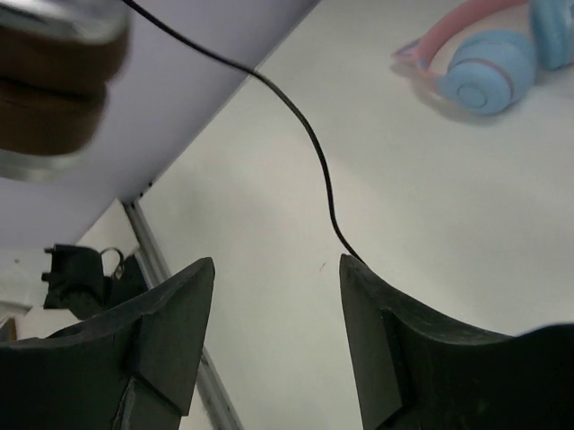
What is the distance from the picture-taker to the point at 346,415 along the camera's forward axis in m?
0.333

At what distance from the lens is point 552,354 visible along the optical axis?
3.4cm

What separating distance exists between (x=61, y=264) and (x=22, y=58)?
40.4 cm

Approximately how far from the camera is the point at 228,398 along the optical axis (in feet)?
1.337

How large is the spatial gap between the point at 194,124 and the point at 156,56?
0.150 m

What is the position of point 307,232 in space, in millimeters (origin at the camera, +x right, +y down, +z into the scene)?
(23, 19, 455)

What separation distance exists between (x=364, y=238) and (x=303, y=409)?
19.2cm

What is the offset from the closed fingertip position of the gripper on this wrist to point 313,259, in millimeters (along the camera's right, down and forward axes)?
(35, 32, 283)

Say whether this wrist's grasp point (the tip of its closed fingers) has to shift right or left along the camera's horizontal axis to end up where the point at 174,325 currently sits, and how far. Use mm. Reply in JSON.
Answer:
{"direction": "left", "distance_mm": 27}

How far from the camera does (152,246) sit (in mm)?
618

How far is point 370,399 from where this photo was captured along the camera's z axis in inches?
3.80

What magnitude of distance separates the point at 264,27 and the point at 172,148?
31.8 cm

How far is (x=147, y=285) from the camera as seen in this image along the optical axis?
57.2 cm

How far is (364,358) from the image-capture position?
10.5cm

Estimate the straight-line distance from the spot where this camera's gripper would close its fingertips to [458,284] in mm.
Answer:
251

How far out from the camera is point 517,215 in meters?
0.332

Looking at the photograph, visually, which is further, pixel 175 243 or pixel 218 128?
pixel 218 128

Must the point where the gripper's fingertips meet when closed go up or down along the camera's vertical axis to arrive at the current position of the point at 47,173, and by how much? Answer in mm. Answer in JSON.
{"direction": "up", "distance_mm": 40}

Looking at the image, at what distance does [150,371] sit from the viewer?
0.267 ft

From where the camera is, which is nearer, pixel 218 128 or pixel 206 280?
pixel 206 280

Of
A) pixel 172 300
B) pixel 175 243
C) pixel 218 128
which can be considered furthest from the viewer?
pixel 218 128

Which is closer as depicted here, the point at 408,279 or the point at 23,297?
the point at 408,279

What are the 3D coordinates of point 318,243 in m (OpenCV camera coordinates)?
(0.037, 0.032, 0.438)

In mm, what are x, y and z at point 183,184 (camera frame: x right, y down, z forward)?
(-195, -62, 654)

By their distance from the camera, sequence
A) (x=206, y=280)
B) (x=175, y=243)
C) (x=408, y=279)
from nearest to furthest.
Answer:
(x=206, y=280), (x=408, y=279), (x=175, y=243)

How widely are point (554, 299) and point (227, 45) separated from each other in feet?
2.244

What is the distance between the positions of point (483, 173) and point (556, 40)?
13.5cm
